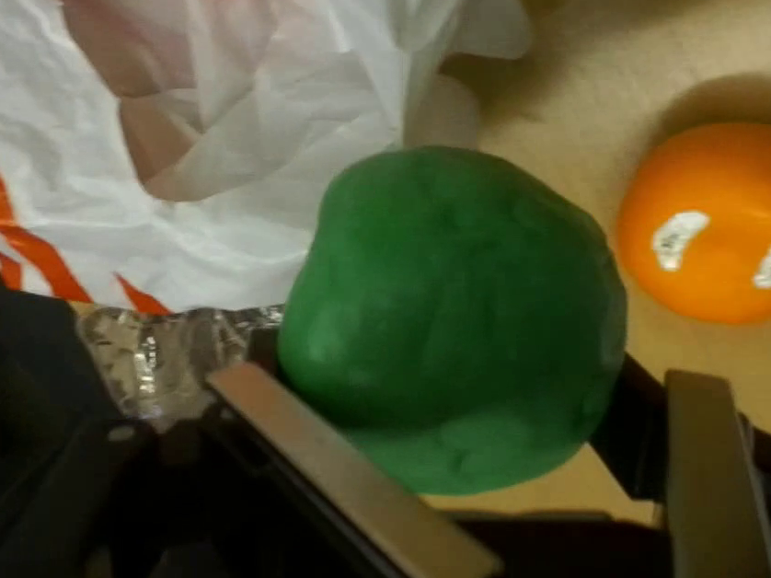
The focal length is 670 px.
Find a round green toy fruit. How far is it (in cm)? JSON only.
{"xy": [447, 301], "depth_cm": 12.3}
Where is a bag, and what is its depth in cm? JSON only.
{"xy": [263, 236], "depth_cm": 26.8}
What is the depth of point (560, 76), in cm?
29.0
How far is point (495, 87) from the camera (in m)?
0.307
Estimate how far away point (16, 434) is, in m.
3.021
